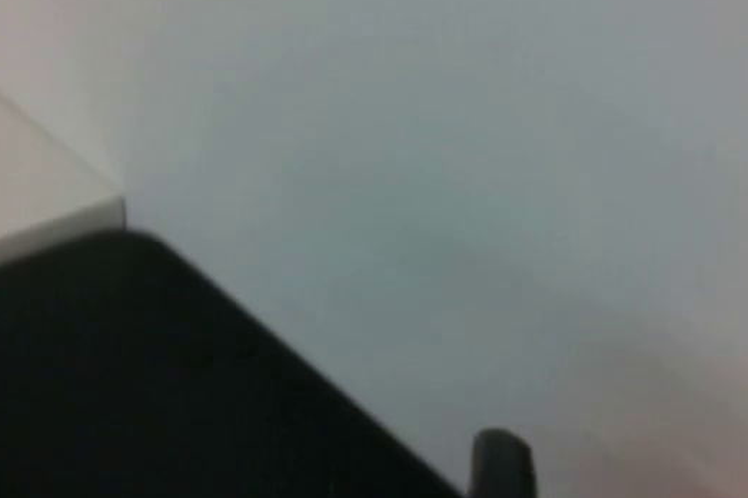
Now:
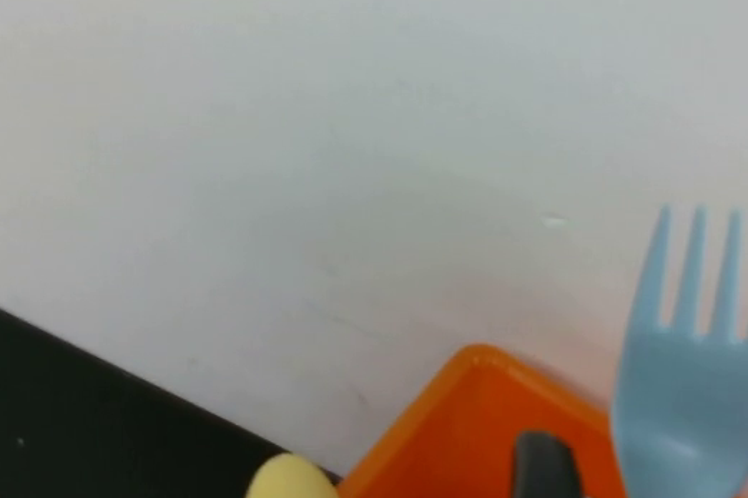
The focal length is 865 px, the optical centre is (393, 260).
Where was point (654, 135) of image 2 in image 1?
out of view
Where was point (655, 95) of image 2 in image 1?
out of view
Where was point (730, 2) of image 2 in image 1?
out of view
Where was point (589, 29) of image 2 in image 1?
out of view
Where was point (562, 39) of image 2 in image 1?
out of view
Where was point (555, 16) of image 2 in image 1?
out of view
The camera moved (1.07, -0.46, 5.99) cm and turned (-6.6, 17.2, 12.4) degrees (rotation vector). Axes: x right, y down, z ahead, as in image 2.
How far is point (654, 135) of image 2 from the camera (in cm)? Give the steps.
Match in image 1: out of view, so can't triangulate
Estimated depth ≈ 22.3 cm
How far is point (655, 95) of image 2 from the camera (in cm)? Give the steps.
Match in image 1: out of view, so can't triangulate
Estimated depth ≈ 21.7 cm
